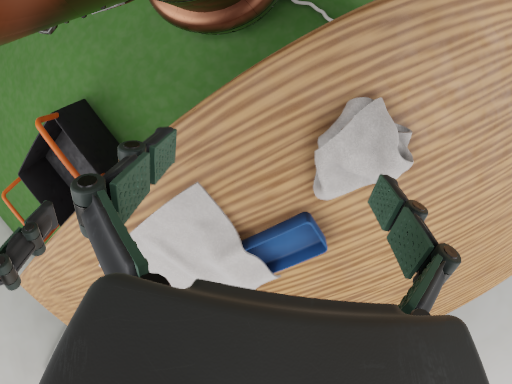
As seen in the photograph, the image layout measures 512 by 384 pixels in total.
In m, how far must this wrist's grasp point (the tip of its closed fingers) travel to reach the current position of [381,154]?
0.217

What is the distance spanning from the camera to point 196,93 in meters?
1.057

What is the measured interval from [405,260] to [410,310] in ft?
0.178

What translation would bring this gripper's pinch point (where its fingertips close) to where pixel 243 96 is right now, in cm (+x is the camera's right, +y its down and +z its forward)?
(-3.3, -11.7, 18.0)

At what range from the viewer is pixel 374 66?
1.015 feet

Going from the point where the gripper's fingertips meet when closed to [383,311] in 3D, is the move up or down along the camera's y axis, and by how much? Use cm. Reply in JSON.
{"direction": "down", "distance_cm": 4.6}

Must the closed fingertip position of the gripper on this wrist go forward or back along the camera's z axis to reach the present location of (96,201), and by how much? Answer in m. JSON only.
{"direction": "back", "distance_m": 0.083}

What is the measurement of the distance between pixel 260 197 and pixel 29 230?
34.0cm

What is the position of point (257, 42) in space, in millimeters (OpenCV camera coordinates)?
(6, -601, 931)

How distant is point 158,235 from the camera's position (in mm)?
492

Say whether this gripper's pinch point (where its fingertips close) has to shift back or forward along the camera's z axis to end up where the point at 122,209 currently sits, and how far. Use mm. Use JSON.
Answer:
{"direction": "back", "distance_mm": 63}

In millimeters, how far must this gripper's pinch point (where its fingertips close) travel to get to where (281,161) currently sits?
231

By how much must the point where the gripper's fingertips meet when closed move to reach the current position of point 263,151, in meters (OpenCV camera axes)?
(-0.004, -0.044, 0.222)

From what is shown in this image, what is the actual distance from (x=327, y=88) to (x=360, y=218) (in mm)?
237

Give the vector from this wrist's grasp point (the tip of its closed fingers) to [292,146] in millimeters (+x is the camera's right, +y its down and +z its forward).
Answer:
(39, -51, 214)

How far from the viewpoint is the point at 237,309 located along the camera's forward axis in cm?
4.4

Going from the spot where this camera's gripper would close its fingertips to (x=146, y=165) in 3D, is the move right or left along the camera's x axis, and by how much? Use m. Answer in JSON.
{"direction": "left", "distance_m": 0.071}

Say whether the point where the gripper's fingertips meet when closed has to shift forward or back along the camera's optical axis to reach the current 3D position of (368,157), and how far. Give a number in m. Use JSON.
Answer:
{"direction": "forward", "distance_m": 0.163}

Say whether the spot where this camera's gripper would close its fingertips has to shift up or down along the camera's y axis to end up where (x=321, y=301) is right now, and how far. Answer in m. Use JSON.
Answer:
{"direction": "down", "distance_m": 0.042}

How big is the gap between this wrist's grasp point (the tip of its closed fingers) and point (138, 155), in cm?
8.8
